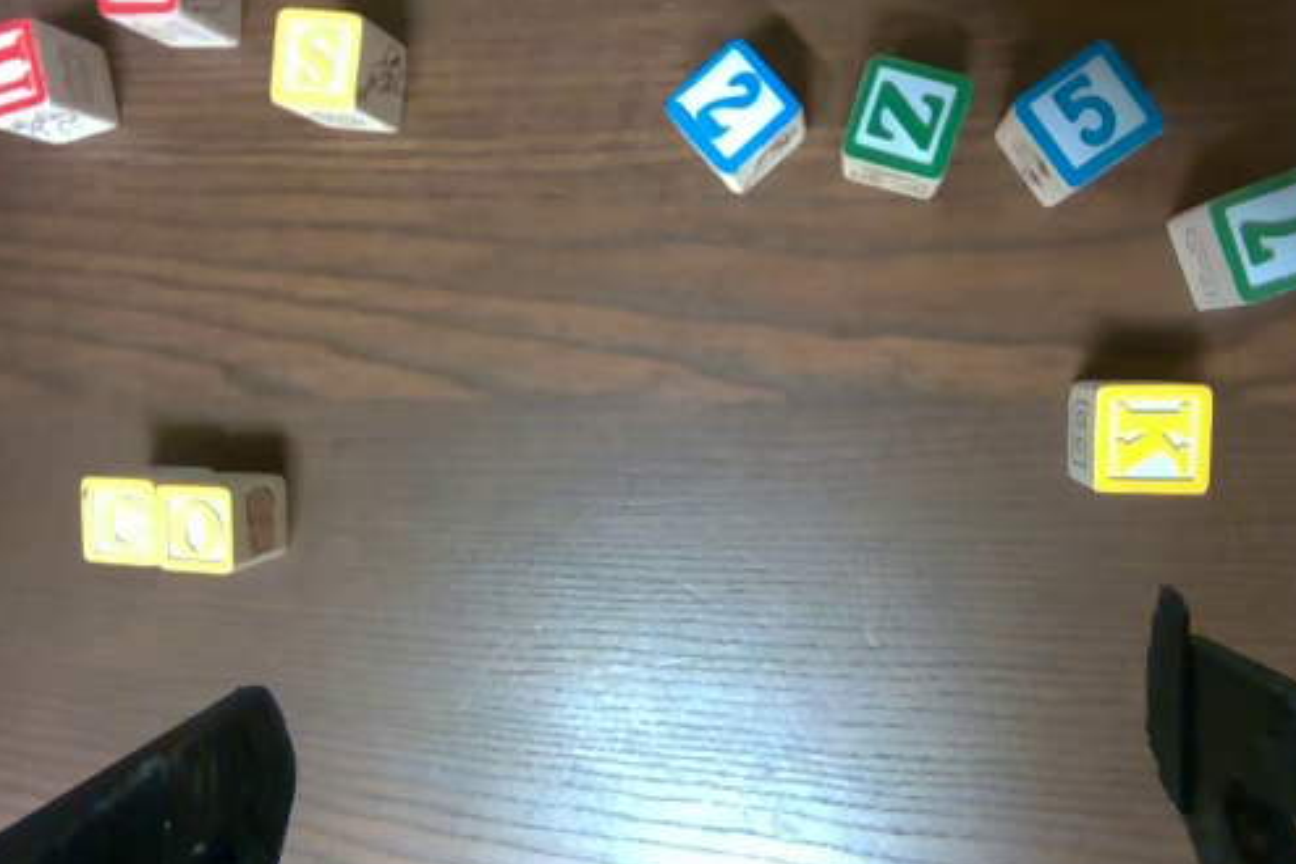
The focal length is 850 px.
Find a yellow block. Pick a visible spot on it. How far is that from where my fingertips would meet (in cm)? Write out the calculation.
Where the fingertips would meet: pixel (691, 735), depth ≈ 9.5 cm
Yellow block: pixel (320, 35), depth ≈ 26.6 cm
Ahead = object depth - fingertip depth = 26.6 - 9.5 = 17.1 cm
Right of the fingertips ≈ -11.8 cm
Down from the fingertips ≈ -15.7 cm
Straight-line distance = √(ahead² + right² + down²) = √(17.1² + (-11.8)² + (-15.7)²) = 26.0 cm
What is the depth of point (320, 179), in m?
0.303
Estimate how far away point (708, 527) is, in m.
0.288
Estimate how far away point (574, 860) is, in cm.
30.6
